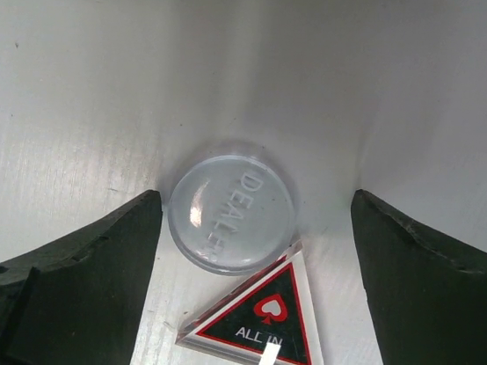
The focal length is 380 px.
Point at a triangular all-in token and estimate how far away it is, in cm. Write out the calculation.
Position in the image: (261, 316)
Endpoints: (182, 328), (311, 303)
Apparent size = √((311 - 182)² + (328 - 303)²) = 131 px
Real size ≈ 5.8 cm
Depth = focal length · real size / apparent size = 380 · 5.8 / 131 = 16.8 cm
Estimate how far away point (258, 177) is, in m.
0.148
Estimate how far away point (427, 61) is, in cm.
13.6
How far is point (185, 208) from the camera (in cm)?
15.2
